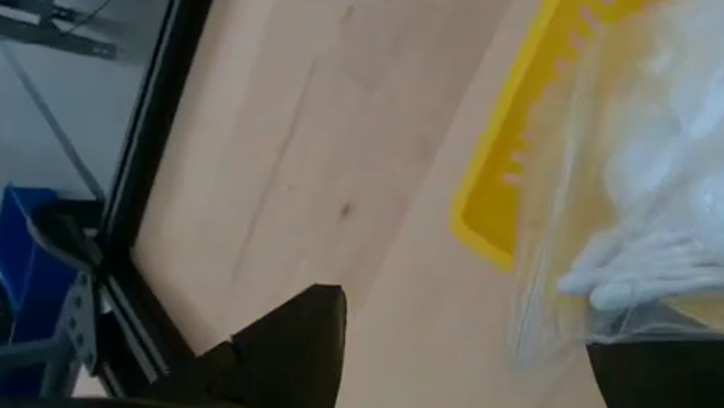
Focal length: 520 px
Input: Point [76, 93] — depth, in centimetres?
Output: About 272.5 centimetres.
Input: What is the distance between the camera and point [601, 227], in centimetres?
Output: Depth: 12.5 centimetres.
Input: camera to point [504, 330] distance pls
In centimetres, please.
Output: About 20.5 centimetres from the camera.
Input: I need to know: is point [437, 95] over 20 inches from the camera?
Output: Nope
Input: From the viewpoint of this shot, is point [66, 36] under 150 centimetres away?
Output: Nope
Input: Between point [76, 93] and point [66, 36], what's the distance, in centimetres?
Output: Best guess: 29.1 centimetres.
